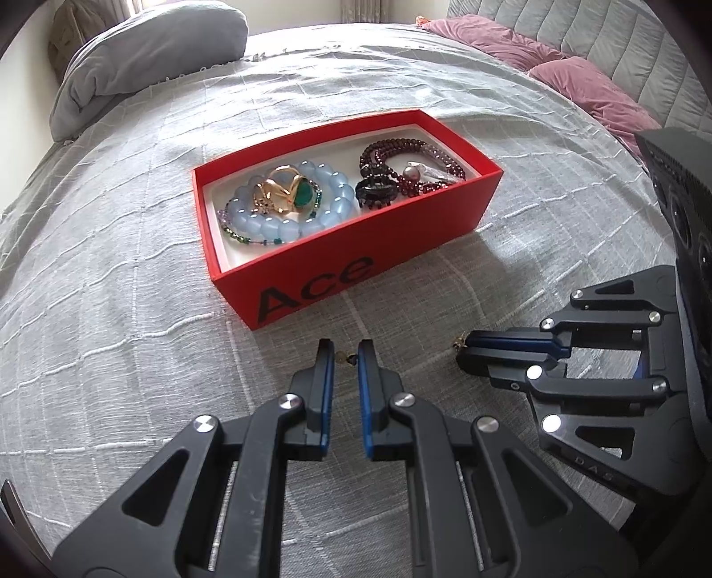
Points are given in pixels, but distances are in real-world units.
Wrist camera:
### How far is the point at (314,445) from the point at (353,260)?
3.7 inches.

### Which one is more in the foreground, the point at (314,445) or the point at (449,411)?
The point at (314,445).

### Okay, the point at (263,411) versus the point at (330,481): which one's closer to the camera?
The point at (263,411).

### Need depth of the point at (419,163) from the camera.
6.6 inches.

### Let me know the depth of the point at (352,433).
4.8 inches.

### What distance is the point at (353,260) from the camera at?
5.6 inches.

